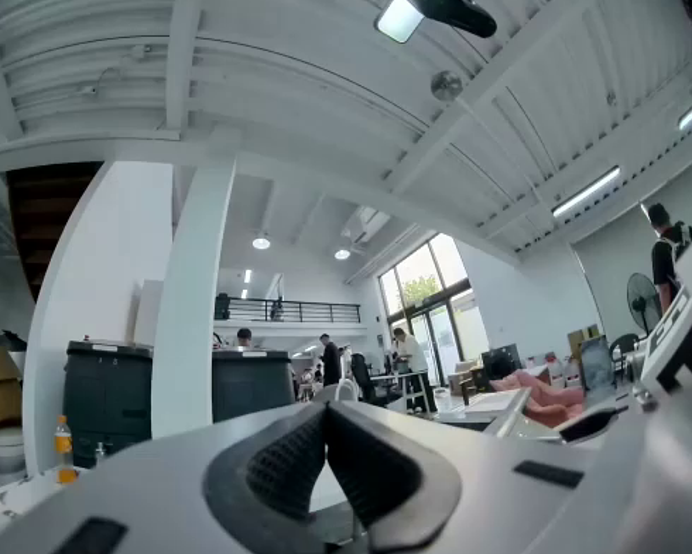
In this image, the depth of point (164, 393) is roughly 0.52 metres.
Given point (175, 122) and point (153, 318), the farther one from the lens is point (153, 318).
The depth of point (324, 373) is 3.56 metres.
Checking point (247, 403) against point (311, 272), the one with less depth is point (247, 403).
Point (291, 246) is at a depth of 7.09 metres.
